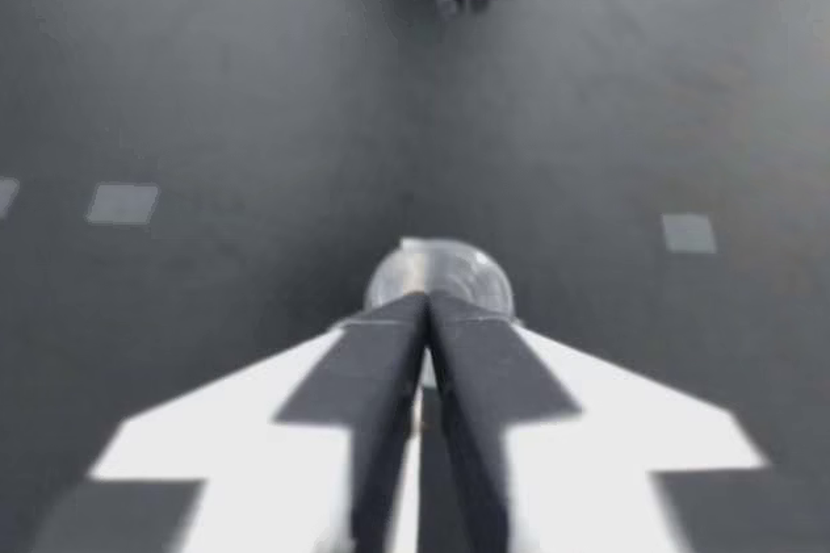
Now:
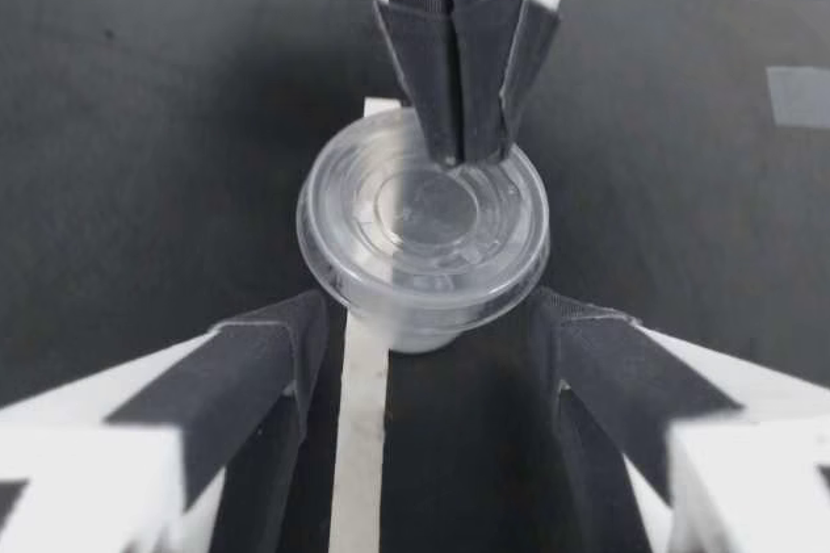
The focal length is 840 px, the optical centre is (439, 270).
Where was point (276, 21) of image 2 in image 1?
[345, 193]
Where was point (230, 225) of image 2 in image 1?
[320, 315]
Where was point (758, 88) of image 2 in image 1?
[656, 228]
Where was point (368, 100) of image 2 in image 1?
[402, 237]
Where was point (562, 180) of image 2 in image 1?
[529, 286]
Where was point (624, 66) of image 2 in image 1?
[568, 216]
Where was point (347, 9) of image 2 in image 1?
[390, 185]
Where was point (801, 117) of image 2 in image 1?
[684, 245]
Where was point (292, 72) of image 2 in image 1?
[356, 224]
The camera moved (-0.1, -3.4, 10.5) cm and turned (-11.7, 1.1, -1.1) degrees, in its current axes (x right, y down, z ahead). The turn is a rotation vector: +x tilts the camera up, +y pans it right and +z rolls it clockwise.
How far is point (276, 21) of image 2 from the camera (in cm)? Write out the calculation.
Same point in image 1: (345, 193)
Lens distortion: small
With the camera's turn undone = (345, 193) rotated by (11.7, -1.1, 1.1) degrees = (328, 12)
Parallax in x = 328 − 276 = 52 px
Pixels from centre = 328 − 439 = -111 px
Depth = (focal length × move right − pixels from centre × move ahead) ÷ parallax = (840 × (-0.1) − (-111) × 10.5) ÷ 52 = (-84 − (-1165.5)) ÷ 52 = 1081.5 ÷ 52 = 20.8 cm
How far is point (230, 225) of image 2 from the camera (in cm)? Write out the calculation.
Same point in image 1: (320, 315)
Lens distortion: small
With the camera's turn undone = (320, 315) rotated by (11.7, -1.1, 1.1) degrees = (303, 140)
Parallax in y = 140 − 225 = -85 px
Pixels from centre = 140 − 270 = -130 px
Depth = (focal length × move down − pixels from centre × move ahead) ÷ parallax = (840 × (-3.4) − (-130) × 10.5) ÷ (-85) = (-2856 − (-1365)) ÷ (-85) = -1491 ÷ (-85) = 17.5 cm
